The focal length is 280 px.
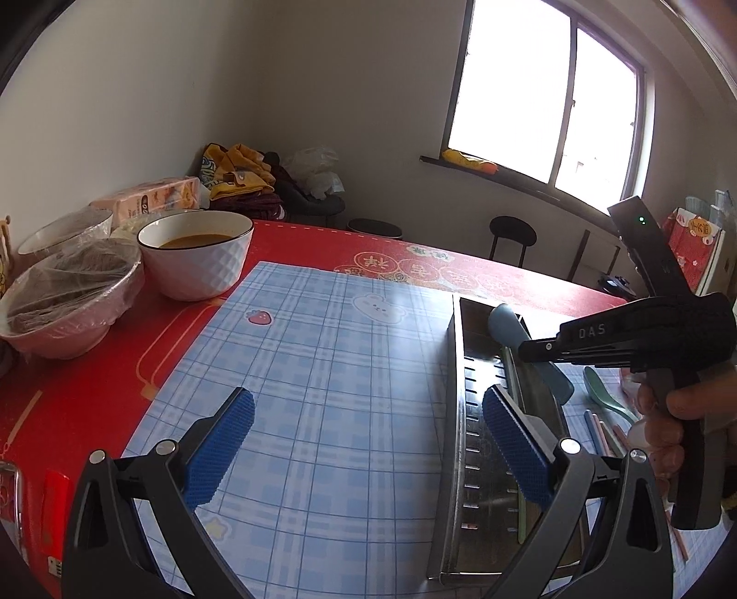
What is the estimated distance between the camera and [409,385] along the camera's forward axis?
0.774 ft

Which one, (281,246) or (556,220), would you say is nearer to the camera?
(281,246)

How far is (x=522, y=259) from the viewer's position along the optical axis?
3.962 ft

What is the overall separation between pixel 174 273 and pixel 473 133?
143.0 centimetres

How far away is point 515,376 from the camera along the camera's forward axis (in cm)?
25.4

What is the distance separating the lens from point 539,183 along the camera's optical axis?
122.3 cm

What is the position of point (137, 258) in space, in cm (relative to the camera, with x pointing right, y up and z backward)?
(-22.1, 4.6, -20.6)

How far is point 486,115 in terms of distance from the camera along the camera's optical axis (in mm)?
1093

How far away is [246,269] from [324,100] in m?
1.046

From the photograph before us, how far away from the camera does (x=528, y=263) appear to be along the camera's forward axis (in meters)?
1.334

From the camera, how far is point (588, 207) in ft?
4.113

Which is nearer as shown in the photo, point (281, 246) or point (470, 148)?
point (281, 246)

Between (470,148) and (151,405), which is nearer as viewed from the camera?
(151,405)

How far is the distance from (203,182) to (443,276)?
69.6 cm

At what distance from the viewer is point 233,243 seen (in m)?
0.264

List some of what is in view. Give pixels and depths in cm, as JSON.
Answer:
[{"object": "white bowl", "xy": [198, 257], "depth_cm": 24.0}]

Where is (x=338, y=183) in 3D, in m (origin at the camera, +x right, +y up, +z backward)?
(-0.103, 0.450, -0.966)

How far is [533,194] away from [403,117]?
28.71 inches
